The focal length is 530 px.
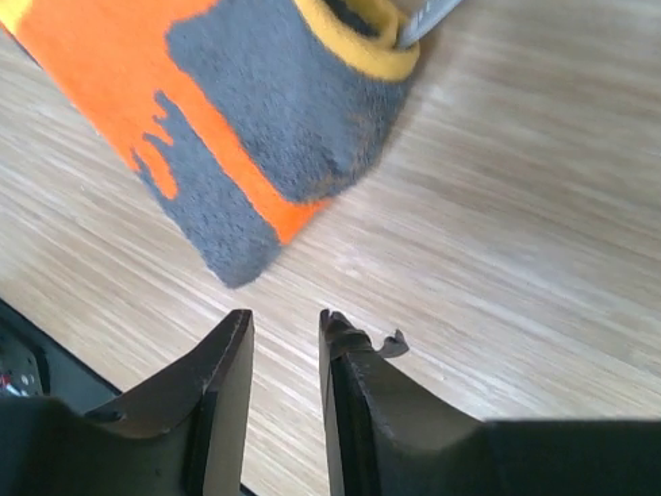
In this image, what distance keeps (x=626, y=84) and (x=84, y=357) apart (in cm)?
37.3

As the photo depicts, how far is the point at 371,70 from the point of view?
148mm

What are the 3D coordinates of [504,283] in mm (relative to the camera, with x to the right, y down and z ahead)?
(57, 12, 179)

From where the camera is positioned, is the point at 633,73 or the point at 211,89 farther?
the point at 211,89

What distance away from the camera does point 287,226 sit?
0.657 feet

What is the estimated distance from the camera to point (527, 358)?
185mm

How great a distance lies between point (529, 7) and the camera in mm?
143

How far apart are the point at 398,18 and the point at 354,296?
0.106m

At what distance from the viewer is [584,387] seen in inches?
7.01

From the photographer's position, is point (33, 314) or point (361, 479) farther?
point (33, 314)

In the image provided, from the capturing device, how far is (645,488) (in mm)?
33

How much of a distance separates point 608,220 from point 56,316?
0.366 m

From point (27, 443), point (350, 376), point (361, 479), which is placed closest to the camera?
point (27, 443)

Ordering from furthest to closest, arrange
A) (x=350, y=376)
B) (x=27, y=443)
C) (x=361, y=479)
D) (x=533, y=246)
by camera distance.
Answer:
(x=533, y=246) → (x=350, y=376) → (x=361, y=479) → (x=27, y=443)

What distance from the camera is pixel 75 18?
21.7cm

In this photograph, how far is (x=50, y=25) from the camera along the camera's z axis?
22.5 cm

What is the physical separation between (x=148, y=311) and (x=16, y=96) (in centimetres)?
14.5

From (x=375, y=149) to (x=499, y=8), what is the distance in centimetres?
5.5

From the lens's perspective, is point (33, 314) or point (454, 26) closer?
point (454, 26)

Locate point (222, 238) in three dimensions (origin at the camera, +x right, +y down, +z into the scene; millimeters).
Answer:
(-44, -4, 214)

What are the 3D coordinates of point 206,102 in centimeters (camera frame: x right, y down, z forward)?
(-4.7, -5.5, 19.8)

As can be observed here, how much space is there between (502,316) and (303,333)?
92 millimetres

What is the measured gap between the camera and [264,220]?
0.658 feet
